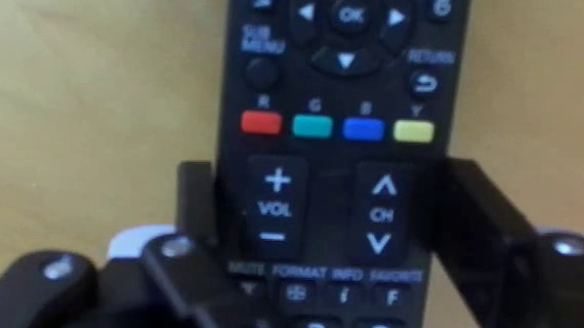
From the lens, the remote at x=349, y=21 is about 15 cm away.
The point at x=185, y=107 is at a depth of 20 cm.
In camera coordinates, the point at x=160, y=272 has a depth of 12 cm.
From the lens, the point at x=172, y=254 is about 12 cm away.
